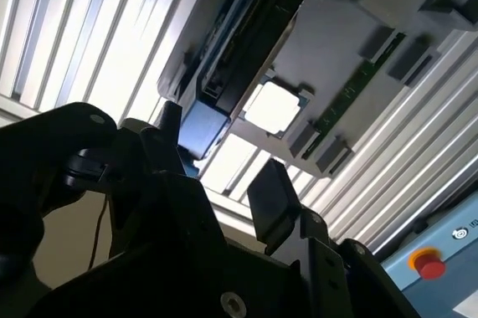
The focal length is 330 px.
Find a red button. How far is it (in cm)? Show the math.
Location: (430, 267)
Edge pixels: (419, 256), (439, 276)
Span in pixels = sqrt((439 - 419)**2 + (276 - 256)**2) = 28 px
Actual span ~ 3.2 cm
Depth = focal length * actual span / span in pixels = 330 * 3.2 / 28 = 37.7 cm
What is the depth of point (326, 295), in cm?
7.7
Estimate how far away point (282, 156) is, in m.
0.342
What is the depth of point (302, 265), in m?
0.090
